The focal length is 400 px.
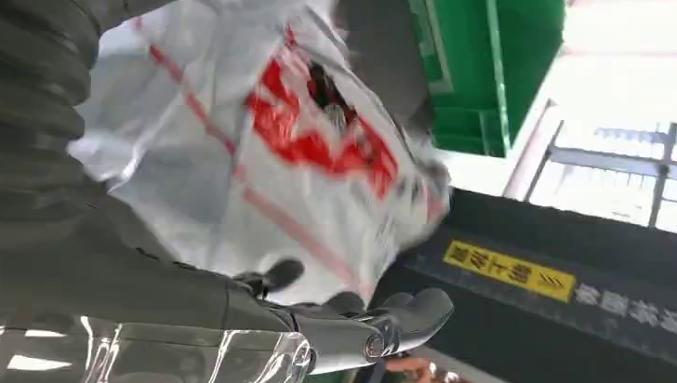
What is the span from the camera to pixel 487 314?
11.06 inches

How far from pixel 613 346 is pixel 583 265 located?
58mm

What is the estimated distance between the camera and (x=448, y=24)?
1.484 ft

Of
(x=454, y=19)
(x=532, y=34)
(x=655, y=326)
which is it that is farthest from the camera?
(x=532, y=34)

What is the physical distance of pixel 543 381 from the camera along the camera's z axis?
0.794ft

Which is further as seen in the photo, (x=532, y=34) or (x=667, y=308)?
(x=532, y=34)

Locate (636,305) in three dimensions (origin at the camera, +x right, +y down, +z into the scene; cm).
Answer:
(19.3, 7.4, 25.0)

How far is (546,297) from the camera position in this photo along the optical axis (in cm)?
27.4

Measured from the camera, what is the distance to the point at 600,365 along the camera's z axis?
236 millimetres

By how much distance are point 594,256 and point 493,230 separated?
0.240 feet

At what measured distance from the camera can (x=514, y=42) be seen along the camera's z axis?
0.653m

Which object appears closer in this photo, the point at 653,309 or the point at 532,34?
the point at 653,309

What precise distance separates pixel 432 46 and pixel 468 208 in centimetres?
22.6

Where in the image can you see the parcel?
(265,157)

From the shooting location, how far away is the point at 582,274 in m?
0.275

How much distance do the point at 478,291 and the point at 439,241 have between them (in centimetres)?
5.5

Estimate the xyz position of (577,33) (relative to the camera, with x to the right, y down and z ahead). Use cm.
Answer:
(172.4, -114.6, 284.1)

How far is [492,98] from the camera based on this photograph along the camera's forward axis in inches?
18.58
